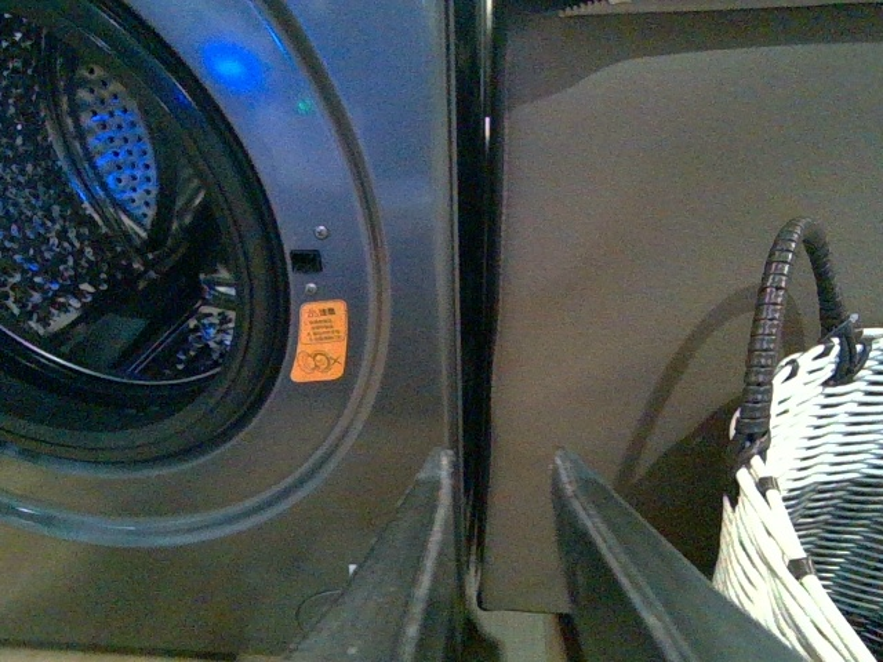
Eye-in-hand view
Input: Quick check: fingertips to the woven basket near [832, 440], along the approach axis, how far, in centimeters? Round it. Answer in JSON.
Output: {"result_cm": 20}
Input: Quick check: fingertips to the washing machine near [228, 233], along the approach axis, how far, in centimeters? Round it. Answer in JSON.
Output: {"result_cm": 24}
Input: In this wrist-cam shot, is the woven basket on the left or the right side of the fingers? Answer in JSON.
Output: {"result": "right"}
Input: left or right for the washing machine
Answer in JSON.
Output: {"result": "left"}
